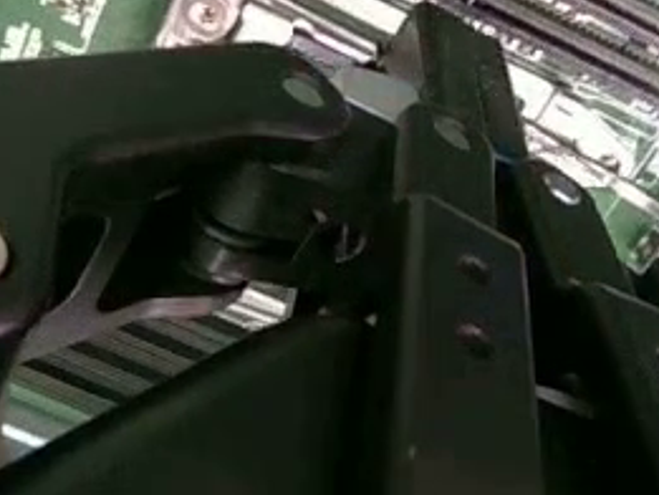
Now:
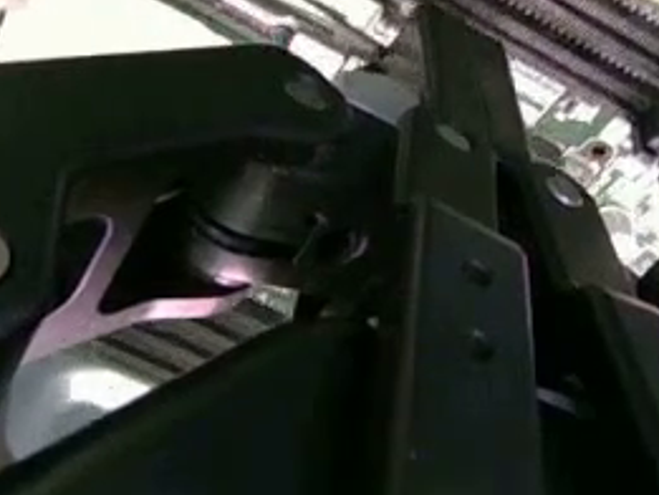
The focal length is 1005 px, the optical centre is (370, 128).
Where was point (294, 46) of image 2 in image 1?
hidden
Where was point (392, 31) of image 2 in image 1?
[568, 109]
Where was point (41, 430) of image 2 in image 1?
out of view
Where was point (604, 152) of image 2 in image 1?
out of view
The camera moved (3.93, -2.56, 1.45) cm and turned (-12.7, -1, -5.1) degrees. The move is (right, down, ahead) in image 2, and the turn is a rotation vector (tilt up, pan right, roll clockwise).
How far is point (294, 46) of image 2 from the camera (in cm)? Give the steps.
Match in image 1: hidden, so can't triangulate
Estimated depth ≈ 17.2 cm
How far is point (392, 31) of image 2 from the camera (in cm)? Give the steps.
Match in image 1: (568, 109)
Lens distortion: small
Without the rotation = (568, 109) rotated by (12.7, 1, 5.1) degrees = (603, -99)
Parallax in x = 603 − 392 = 211 px
Pixels from centre = 603 − 370 = 233 px
Depth = (focal length × move right − pixels from centre × move ahead) ÷ parallax = (1005 × 3.93 − 233 × 1.45) ÷ 211 = (3949.65 − 337.85) ÷ 211 = 3611.8 ÷ 211 = 17.1 cm
